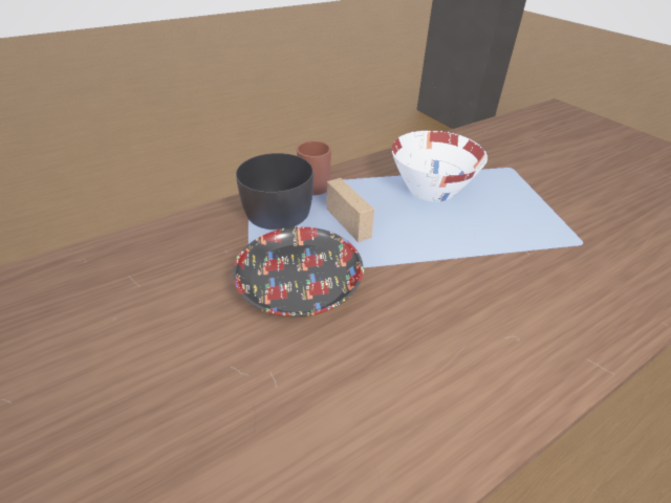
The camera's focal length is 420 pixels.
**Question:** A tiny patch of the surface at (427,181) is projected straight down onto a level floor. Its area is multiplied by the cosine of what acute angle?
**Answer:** ~65°.

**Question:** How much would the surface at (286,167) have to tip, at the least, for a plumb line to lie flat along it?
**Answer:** ~2°.

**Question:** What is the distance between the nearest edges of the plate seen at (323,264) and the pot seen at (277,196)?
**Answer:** ~2.0 centimetres.

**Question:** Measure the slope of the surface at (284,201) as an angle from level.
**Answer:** ~89°.

